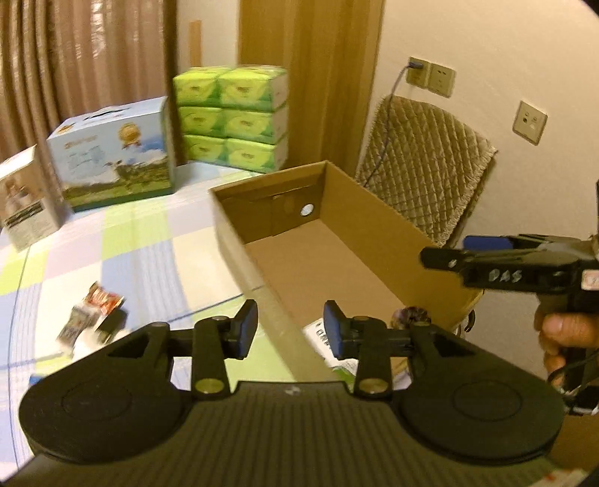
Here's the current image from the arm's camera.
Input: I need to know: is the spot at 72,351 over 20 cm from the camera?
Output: yes
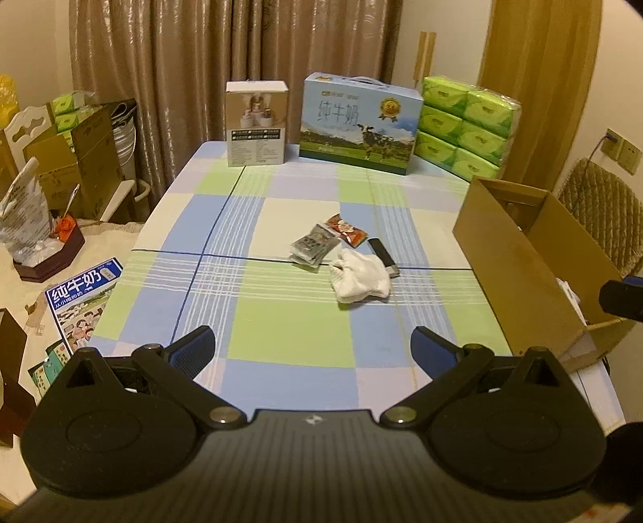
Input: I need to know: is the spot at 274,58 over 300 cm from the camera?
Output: no
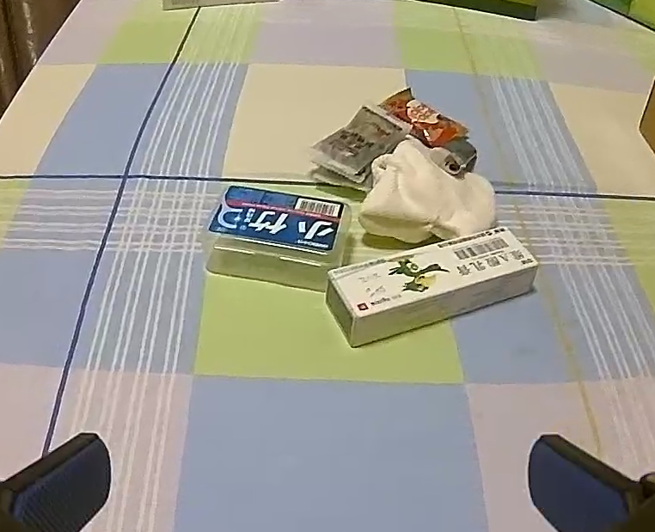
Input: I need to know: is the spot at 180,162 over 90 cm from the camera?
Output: no
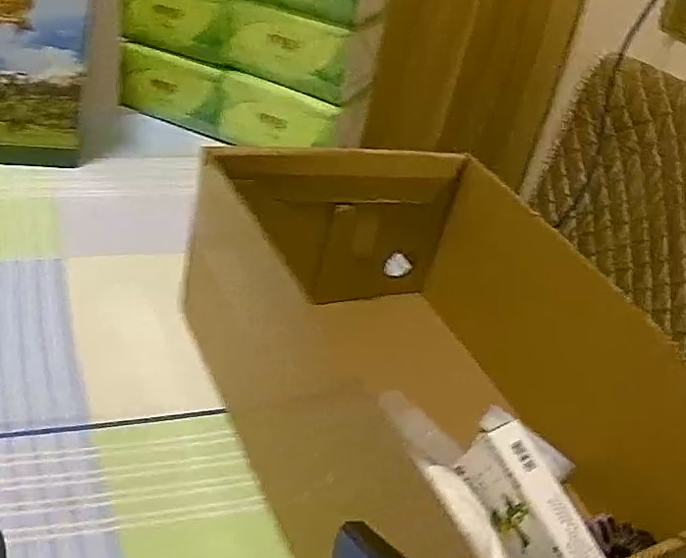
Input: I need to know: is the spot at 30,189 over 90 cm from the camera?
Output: no
